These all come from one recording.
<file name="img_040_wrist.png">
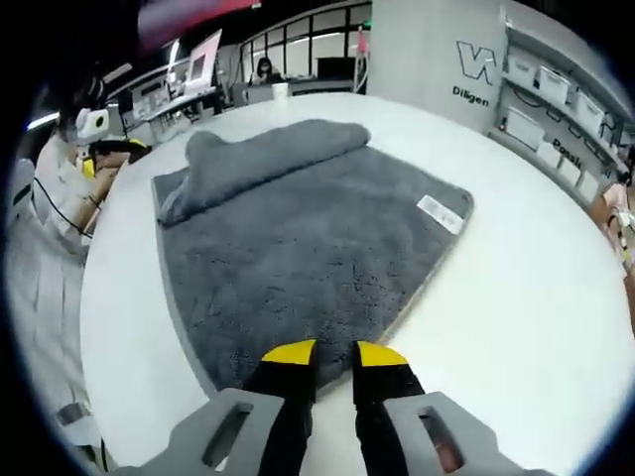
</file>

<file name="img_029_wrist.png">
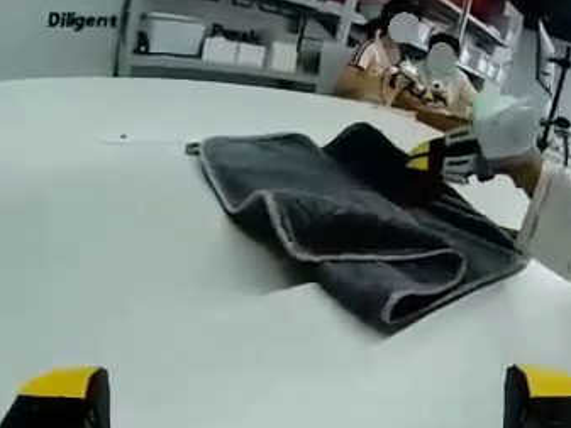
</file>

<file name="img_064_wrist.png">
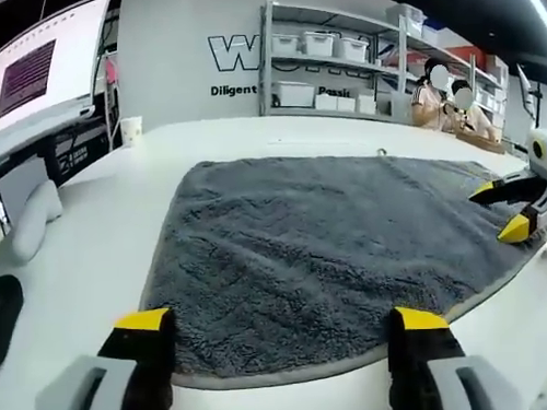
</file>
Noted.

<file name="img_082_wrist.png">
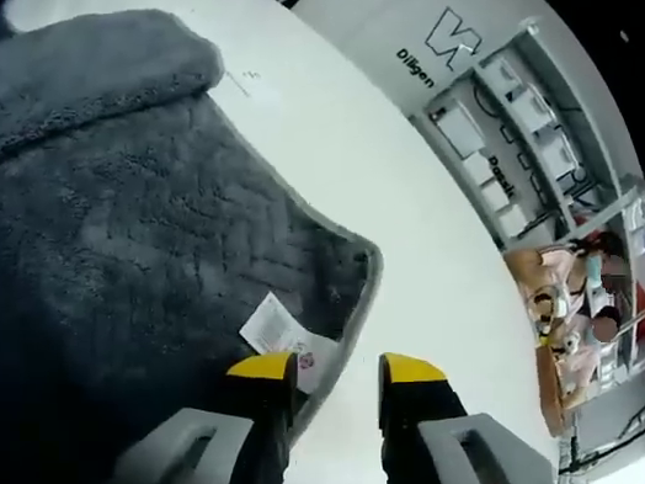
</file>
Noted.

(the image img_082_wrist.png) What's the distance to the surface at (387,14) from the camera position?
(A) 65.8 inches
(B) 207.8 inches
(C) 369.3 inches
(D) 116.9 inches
A
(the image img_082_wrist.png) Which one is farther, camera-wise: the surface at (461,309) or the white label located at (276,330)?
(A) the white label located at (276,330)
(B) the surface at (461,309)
B
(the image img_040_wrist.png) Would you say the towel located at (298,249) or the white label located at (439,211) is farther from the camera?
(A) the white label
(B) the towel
A
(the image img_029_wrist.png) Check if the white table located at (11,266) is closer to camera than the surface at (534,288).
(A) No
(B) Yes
B
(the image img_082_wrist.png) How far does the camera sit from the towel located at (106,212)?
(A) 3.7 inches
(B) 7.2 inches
A
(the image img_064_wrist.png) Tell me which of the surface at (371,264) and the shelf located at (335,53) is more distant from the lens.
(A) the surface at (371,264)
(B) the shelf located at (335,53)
B
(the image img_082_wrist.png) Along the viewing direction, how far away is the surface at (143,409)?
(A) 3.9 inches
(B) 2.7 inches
B
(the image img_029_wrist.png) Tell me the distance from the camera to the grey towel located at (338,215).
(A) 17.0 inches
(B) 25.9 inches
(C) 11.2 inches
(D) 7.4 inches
C
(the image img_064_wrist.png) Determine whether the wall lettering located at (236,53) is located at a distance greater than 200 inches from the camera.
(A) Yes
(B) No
B
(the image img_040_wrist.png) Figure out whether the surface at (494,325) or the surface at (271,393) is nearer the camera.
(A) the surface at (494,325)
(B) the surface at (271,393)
B
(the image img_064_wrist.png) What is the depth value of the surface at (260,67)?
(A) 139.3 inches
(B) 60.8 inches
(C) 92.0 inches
C
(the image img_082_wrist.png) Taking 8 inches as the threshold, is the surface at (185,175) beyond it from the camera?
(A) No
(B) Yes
A
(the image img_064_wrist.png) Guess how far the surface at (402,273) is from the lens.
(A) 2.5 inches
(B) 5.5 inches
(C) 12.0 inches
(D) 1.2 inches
B
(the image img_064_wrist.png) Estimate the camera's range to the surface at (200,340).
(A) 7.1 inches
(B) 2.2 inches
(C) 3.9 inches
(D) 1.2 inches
C
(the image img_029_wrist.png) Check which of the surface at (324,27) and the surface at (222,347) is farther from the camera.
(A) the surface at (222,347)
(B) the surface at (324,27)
B
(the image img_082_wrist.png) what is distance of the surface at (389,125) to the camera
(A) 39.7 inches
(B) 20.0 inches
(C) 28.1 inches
B
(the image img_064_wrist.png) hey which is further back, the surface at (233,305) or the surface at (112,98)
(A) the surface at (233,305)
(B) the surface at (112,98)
B
